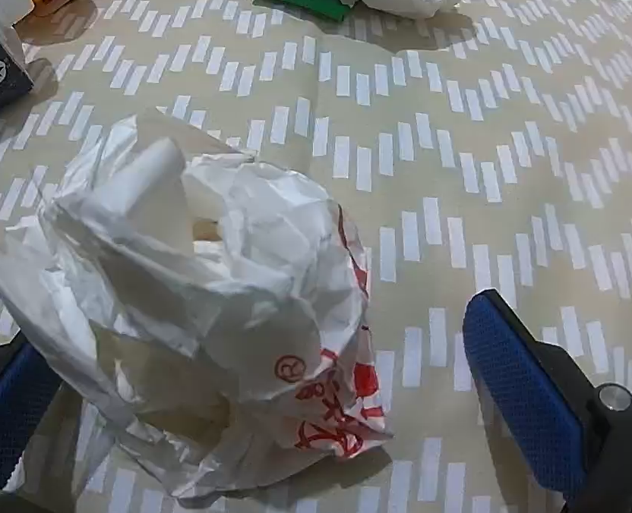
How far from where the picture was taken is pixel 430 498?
0.328 feet

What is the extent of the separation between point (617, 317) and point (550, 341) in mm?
27

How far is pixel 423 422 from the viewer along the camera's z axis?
0.356 ft

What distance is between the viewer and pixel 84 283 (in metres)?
0.063

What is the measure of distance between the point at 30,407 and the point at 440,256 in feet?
0.358

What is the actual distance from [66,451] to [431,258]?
0.351 ft

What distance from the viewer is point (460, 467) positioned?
104 mm

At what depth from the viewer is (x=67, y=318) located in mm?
70

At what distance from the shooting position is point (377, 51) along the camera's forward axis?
16.7 cm

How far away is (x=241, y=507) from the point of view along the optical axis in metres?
0.095

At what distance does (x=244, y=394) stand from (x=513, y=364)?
0.057 meters

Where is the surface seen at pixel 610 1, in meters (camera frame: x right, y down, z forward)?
(0.190, -0.146, 0.217)

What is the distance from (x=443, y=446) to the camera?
106 mm

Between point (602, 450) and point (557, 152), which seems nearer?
point (602, 450)

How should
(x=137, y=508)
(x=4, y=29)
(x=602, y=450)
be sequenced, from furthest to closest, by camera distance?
(x=4, y=29) → (x=137, y=508) → (x=602, y=450)

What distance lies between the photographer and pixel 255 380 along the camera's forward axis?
2.51 inches

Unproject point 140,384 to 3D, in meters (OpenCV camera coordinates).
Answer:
(-0.030, 0.023, 0.076)

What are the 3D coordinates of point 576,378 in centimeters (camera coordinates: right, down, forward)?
(4.9, 2.5, 7.8)

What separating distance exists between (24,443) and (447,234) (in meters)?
0.119

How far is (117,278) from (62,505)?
0.076m

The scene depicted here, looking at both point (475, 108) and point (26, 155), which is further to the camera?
point (475, 108)

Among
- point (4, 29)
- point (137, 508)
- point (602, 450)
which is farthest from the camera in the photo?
point (4, 29)
